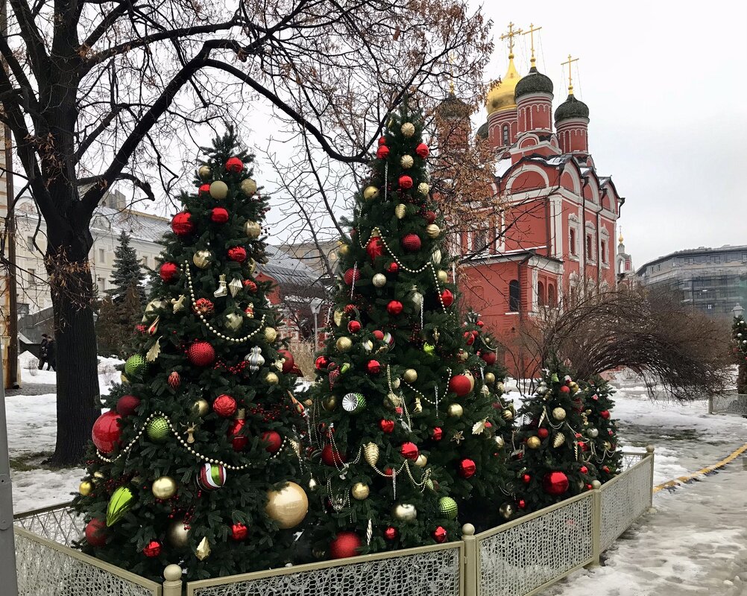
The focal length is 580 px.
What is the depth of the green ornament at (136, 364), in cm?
372.7
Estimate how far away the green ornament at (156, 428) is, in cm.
355.7
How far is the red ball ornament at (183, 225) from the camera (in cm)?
389.3
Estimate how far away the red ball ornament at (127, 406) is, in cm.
366.4
